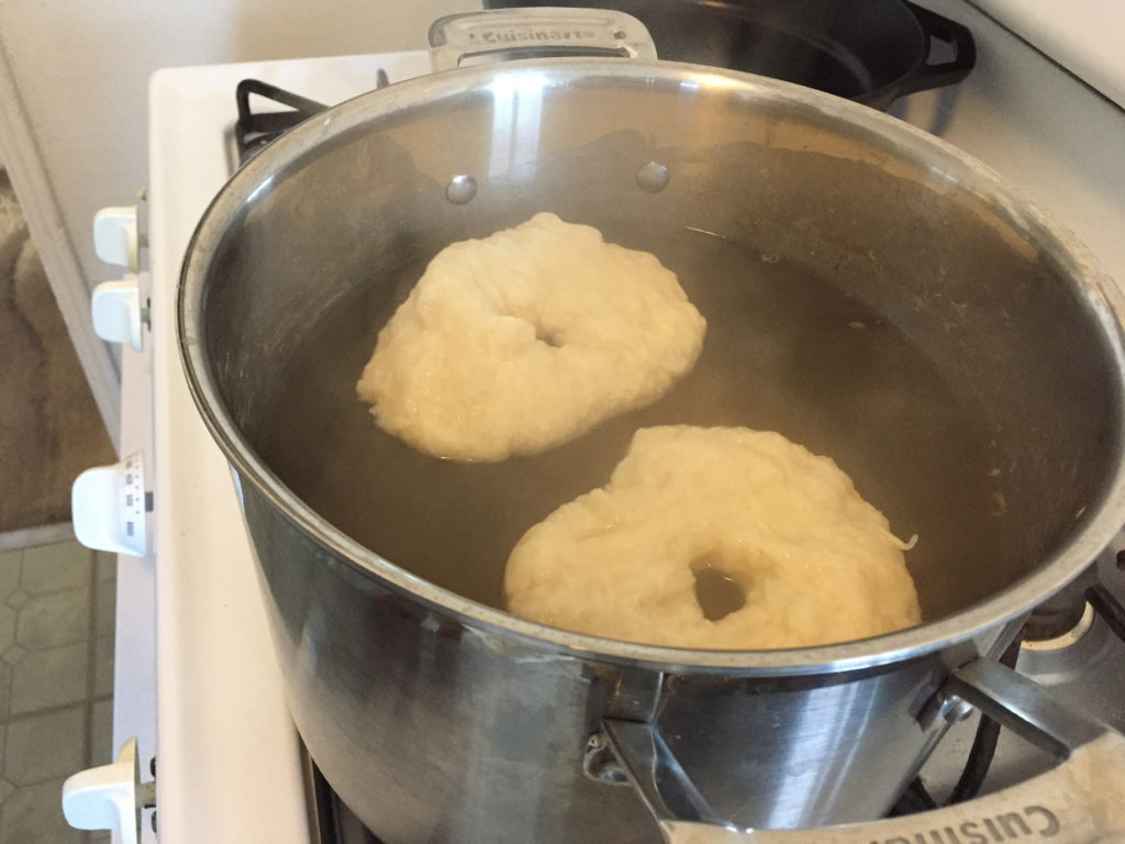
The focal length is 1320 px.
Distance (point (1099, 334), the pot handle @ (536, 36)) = 25 centimetres
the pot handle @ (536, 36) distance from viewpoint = 53 centimetres
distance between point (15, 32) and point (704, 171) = 39 centimetres
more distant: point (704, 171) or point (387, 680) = Point (704, 171)
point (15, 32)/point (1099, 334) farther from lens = Point (15, 32)
